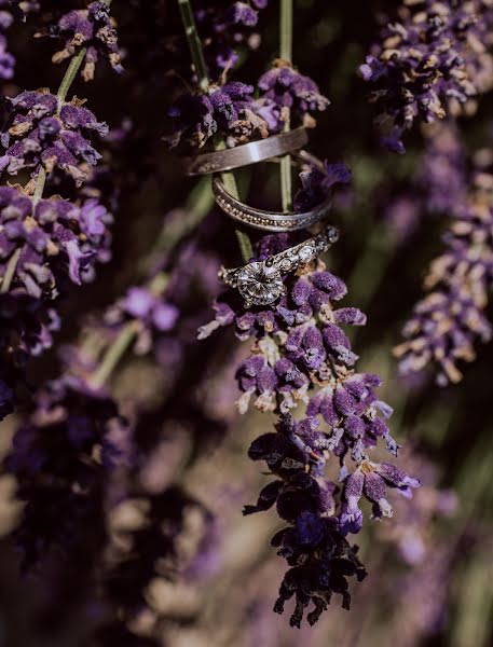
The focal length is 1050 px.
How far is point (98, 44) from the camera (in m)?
0.172
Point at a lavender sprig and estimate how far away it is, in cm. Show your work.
Location: (322, 432)
Endpoints: (279, 235), (347, 607)
Apparent size = sqrt((347 - 279)**2 + (607 - 235)**2) = 378 px
Real size ~ 6.1 cm
Distance = focal length * real size / apparent size = 1050 * 6.1 / 378 = 16.9 cm
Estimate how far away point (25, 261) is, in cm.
15.8
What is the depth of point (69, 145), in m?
0.163
